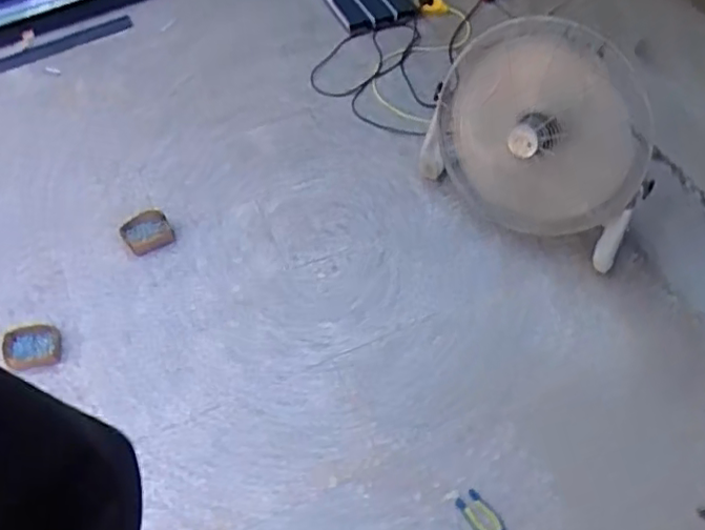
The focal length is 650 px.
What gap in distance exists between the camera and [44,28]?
94.95 inches

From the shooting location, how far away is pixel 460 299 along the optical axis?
67.68 inches

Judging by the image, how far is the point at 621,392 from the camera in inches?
60.85

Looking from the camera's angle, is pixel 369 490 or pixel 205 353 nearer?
pixel 369 490

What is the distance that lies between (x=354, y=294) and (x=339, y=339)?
140mm

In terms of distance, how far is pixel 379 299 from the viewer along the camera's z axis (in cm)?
169.1

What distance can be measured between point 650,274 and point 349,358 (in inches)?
32.00

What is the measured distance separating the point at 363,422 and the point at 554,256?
695 mm

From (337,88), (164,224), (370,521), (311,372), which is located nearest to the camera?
(370,521)

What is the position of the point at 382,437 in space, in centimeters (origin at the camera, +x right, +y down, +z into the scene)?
(7.0, 39.9, 150.6)

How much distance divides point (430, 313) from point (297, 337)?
34.9 centimetres

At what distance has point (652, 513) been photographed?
139.4 cm

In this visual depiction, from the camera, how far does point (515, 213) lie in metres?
1.796

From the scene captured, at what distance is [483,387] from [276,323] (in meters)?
0.536

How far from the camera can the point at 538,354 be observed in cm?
160.2

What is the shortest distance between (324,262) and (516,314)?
20.53 inches

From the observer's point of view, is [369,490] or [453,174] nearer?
[369,490]

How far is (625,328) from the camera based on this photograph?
163.2 centimetres

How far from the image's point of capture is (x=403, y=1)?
8.596 feet

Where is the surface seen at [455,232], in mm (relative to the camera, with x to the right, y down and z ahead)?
(289, -90, 1821)

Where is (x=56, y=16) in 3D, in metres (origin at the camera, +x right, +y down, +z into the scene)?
(-1.098, -0.920, 2.359)

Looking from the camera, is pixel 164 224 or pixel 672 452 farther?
pixel 164 224

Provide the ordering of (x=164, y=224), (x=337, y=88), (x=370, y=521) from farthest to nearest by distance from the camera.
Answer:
(x=337, y=88) → (x=164, y=224) → (x=370, y=521)
